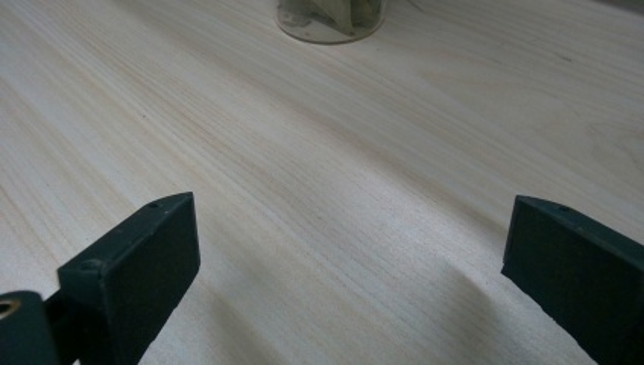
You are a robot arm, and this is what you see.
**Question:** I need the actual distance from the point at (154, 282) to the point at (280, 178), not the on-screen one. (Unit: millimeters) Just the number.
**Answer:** 71

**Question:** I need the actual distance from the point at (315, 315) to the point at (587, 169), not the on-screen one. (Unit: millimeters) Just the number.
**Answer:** 121

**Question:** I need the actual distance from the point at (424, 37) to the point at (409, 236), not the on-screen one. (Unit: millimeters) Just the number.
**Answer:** 120

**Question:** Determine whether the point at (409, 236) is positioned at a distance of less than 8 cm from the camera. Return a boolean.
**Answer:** False

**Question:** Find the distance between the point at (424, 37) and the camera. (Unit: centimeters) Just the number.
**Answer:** 18.0

